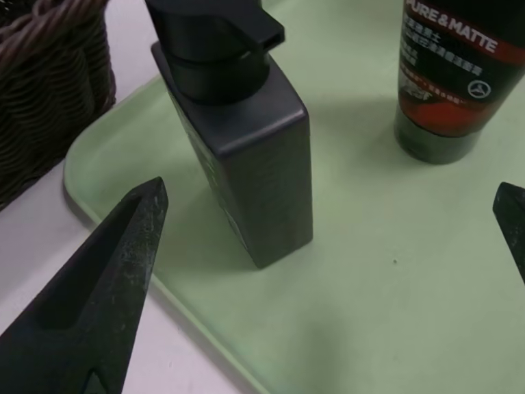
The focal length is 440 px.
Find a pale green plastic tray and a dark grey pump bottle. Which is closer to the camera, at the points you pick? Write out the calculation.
Pale green plastic tray: at (376, 334), depth: about 20.5 cm
Dark grey pump bottle: at (239, 106), depth: about 13.6 cm
Depths: 13.6 < 20.5
Closer: dark grey pump bottle
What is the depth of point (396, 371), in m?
0.197
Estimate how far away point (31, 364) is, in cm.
6.7
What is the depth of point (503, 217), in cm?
11.9
